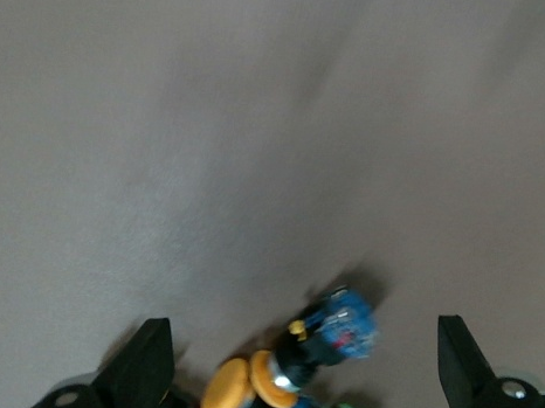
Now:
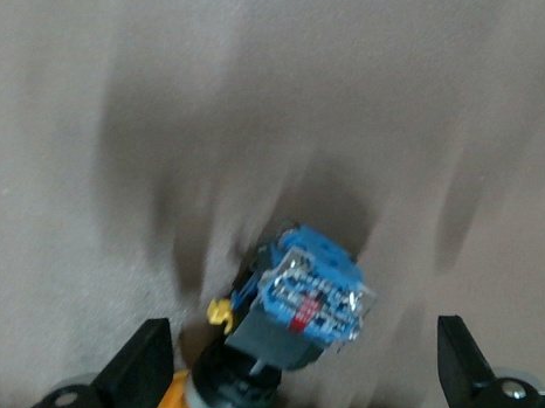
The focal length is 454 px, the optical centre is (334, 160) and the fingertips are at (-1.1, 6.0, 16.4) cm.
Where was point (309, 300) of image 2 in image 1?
[347, 334]
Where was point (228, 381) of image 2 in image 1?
[294, 364]
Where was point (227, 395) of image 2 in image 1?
[293, 370]
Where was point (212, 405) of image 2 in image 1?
[284, 372]
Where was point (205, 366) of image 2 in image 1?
[282, 353]
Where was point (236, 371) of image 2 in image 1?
[299, 359]
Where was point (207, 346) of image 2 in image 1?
[284, 342]
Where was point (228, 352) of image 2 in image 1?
[297, 349]
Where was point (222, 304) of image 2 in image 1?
[298, 323]
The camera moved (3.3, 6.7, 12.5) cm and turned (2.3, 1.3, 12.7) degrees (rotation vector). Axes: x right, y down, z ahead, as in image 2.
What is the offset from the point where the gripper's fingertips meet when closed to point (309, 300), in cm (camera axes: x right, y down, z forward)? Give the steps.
In image 1: (347, 334)
Lens distortion: small
Without the rotation = (347, 334) rotated by (-2.3, -1.3, -12.7) degrees = (377, 349)
Disparity in x = 377 - 309 = 68 px
Pixels from centre = 377 - 334 = 43 px
Depth = (focal length * move right - pixels from centre * move ahead) / disparity = (454 * 3.3 - 43 * 12.5) / 68 = (1498.2 - 537.5) / 68 = 960.7 / 68 = 14.1 cm
Right of the camera = (x - centre x) * depth / focal length = (309 - 334) * 14.1 / 454 = -0.8 cm
Down from the camera = (y - centre y) * depth / focal length = (300 - 160) * 14.1 / 454 = 4.3 cm
From the fingertips = (right, down, depth) - fingertips = (-0.8, 4.3, 14.1) - (-1.1, 6.0, 16.4) = (0.3, -1.7, -2.3) cm
Between the fingers? no
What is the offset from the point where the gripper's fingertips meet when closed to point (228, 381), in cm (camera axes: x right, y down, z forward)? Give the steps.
In image 1: (294, 364)
Lens distortion: small
Without the rotation = (294, 364) rotated by (-2.3, -1.3, -12.7) degrees = (332, 391)
Disparity in x = 332 - 228 = 104 px
Pixels from centre = 332 - 334 = -2 px
Depth = (focal length * move right - pixels from centre * move ahead) / disparity = (454 * 3.3 - (-2) * 12.5) / 104 = (1498.2 - (-25)) / 104 = 1523.2 / 104 = 14.6 cm
Right of the camera = (x - centre x) * depth / focal length = (228 - 334) * 14.6 / 454 = -3.4 cm
Down from the camera = (y - centre y) * depth / focal length = (381 - 160) * 14.6 / 454 = 7.1 cm
From the fingertips = (right, down, depth) - fingertips = (-3.4, 7.1, 14.6) - (-1.1, 6.0, 16.4) = (-2.3, 1.1, -1.8) cm
Between the fingers? maybe
